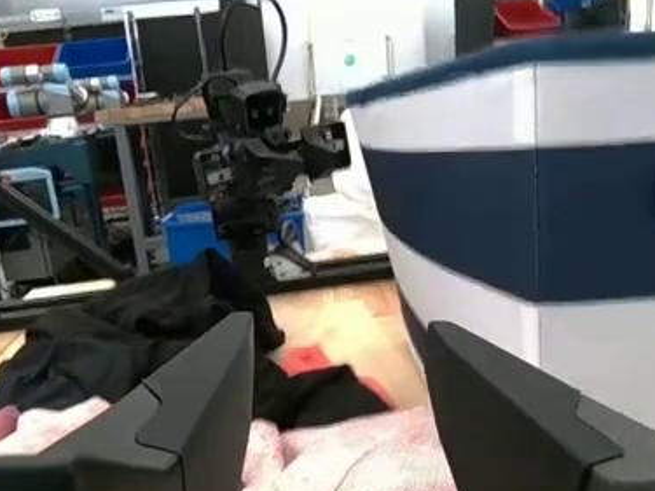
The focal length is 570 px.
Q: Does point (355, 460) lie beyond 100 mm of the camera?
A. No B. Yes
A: B. Yes
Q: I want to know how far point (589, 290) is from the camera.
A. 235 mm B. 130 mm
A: A. 235 mm
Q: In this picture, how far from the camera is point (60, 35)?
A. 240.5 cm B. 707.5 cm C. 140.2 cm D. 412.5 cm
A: D. 412.5 cm
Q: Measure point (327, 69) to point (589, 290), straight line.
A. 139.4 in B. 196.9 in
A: B. 196.9 in
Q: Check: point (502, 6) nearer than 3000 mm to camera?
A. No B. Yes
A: A. No
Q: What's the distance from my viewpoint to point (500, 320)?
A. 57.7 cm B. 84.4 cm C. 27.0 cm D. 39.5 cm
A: C. 27.0 cm
